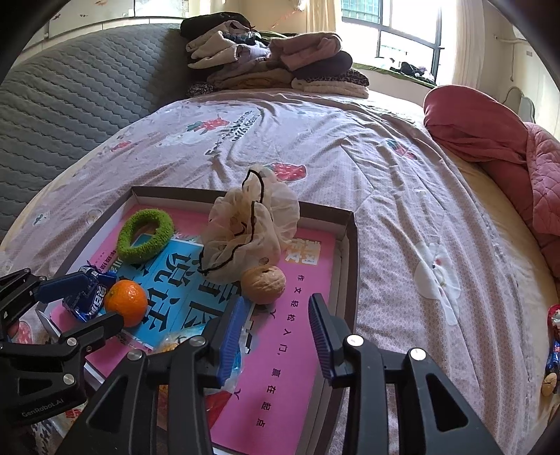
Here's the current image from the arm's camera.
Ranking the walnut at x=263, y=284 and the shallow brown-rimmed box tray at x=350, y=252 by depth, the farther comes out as the shallow brown-rimmed box tray.
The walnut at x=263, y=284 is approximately 0.03 m in width.
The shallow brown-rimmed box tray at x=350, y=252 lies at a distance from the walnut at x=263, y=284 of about 0.08 m.
